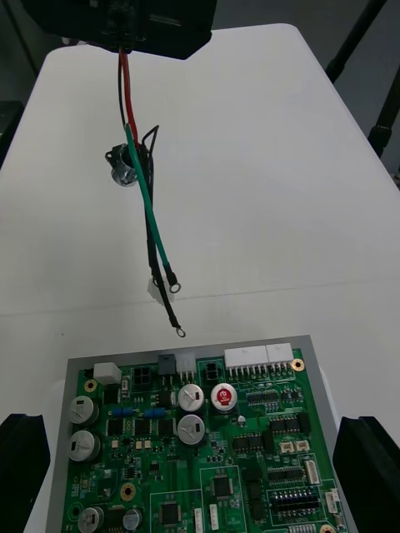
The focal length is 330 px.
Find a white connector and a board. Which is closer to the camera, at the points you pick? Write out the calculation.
White connector: at (285, 352), depth ≈ 24.2 cm
Board: at (272, 455), depth ≈ 21.5 cm
Compare the depths: 21.5 < 24.2
Answer: board
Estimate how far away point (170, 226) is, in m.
0.53
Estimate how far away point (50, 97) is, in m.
0.80
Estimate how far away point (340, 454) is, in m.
0.09
